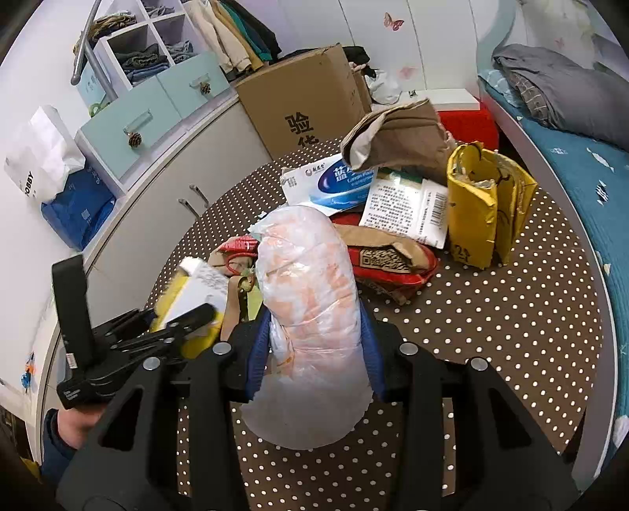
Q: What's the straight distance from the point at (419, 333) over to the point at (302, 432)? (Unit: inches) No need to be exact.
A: Somewhere around 4 inches.
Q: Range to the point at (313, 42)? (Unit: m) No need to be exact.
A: Roughly 1.13 meters.
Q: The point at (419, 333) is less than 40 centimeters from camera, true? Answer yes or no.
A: yes
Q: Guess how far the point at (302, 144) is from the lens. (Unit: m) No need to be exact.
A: That's 1.04 meters.
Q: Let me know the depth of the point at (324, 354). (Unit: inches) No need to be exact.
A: It's about 4 inches away.
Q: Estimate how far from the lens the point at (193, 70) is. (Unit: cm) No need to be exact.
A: It's about 73 centimeters away.
